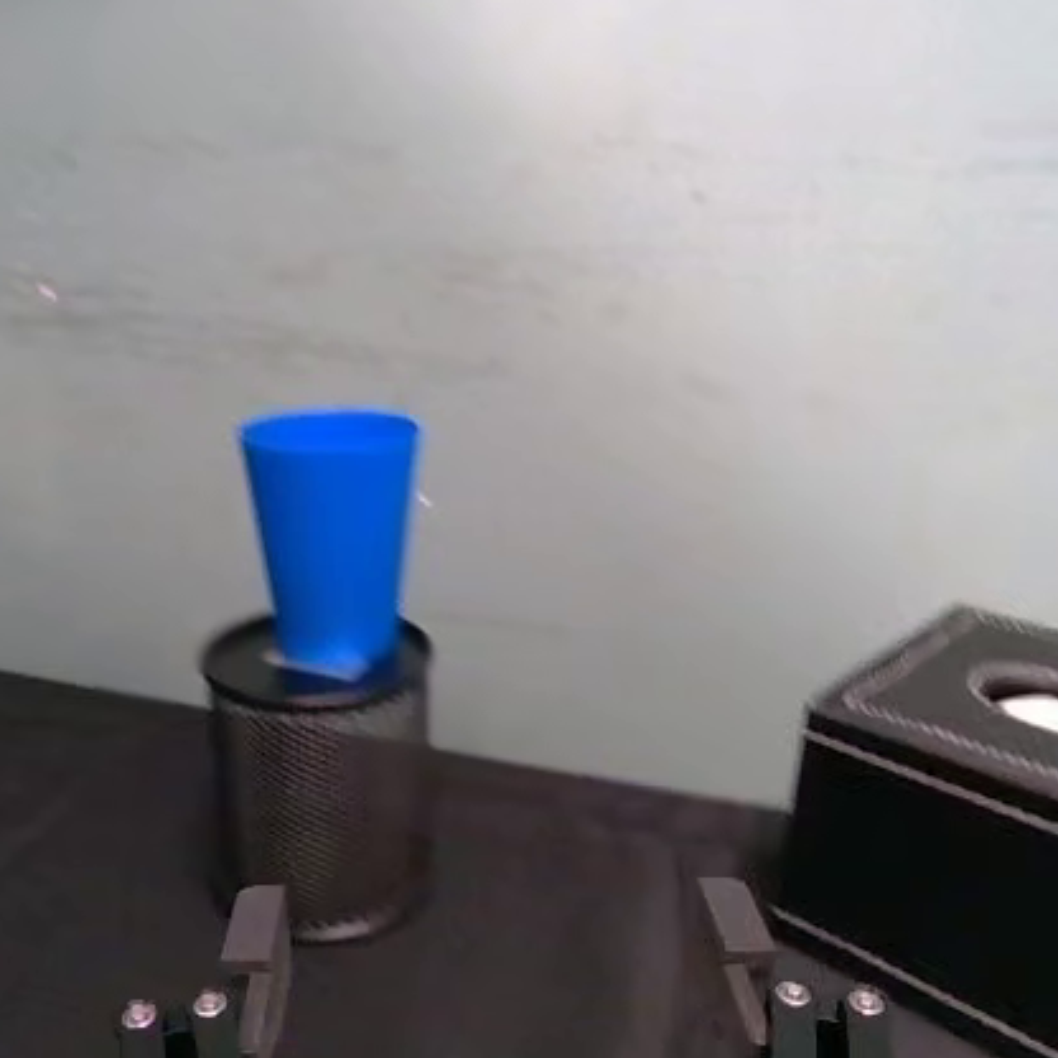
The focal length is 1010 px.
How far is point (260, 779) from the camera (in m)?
0.339
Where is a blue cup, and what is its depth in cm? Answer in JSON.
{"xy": [331, 471], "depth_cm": 31.9}
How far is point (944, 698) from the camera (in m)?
0.331
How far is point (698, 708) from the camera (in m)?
0.710
